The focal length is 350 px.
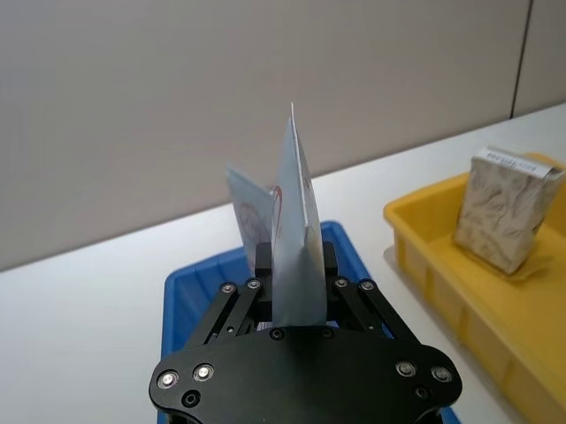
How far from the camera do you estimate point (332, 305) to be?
0.15m

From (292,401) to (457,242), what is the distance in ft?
1.06

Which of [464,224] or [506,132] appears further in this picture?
[506,132]

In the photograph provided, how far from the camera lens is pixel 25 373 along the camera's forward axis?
0.35 m

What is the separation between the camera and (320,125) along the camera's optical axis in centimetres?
50.0

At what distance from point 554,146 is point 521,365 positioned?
43.6 centimetres

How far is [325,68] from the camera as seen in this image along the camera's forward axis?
45.7 cm

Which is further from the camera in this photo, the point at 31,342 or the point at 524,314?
the point at 31,342

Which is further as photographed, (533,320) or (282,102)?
(282,102)

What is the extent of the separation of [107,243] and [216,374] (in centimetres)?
45.3

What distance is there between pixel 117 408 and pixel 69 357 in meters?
0.09

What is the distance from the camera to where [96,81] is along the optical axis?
38.0 cm

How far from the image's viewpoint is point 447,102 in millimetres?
545

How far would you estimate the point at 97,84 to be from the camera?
382 mm

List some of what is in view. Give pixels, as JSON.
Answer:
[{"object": "pale-blue tube", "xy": [296, 222]}]

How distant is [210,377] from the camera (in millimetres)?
112

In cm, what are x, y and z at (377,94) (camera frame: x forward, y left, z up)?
(50.2, -13.8, 17.1)

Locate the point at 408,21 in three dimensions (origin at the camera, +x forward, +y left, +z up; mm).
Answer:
(456, -167, 253)
